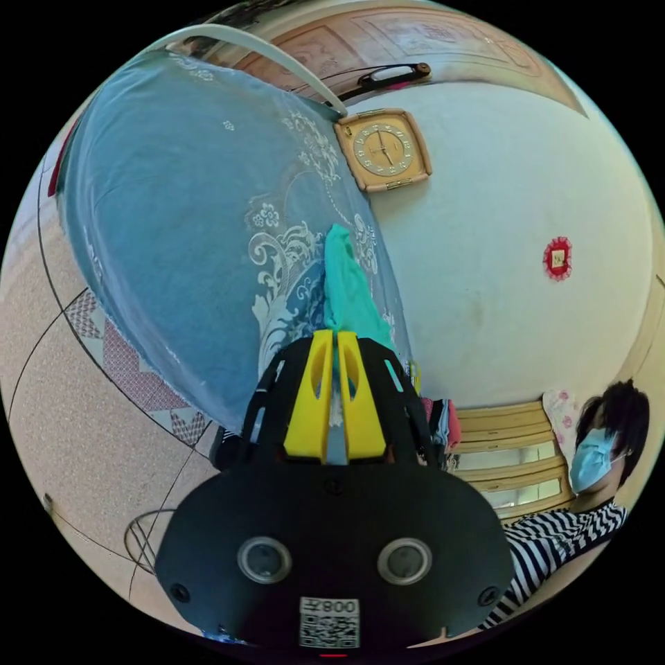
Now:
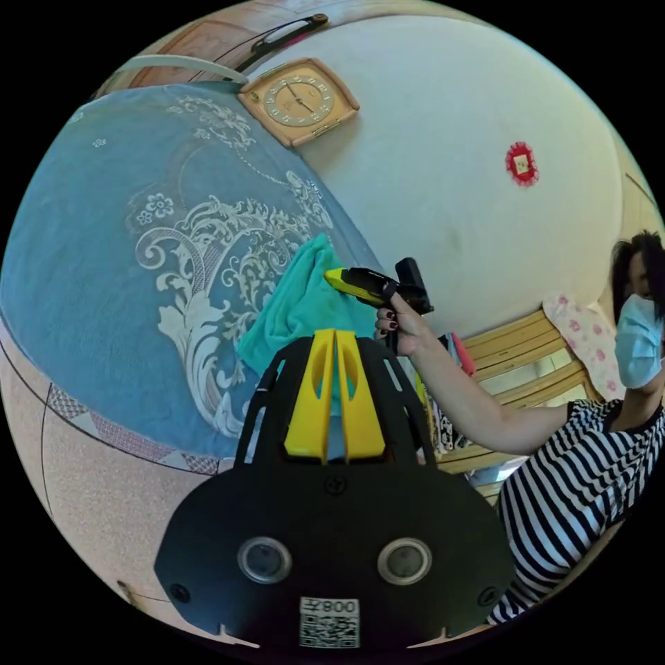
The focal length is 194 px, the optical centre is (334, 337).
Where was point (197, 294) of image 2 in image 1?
[280, 296]
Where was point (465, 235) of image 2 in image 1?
[488, 313]
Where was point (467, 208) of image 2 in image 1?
[496, 290]
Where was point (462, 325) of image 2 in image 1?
[462, 395]
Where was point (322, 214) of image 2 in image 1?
[372, 259]
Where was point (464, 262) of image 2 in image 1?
[480, 338]
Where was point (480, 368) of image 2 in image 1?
[465, 440]
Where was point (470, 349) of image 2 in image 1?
[462, 420]
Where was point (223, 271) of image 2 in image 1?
[299, 286]
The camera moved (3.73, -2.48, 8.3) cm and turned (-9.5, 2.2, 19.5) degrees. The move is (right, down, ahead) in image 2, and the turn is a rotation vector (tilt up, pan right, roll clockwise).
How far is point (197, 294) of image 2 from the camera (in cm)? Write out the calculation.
Match in image 1: (280, 296)
Lens distortion: too large to triangulate
Estimated depth ≈ 17.9 cm
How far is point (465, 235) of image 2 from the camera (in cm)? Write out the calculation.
Match in image 1: (488, 313)
Lens distortion: too large to triangulate
Estimated depth ≈ 97.2 cm
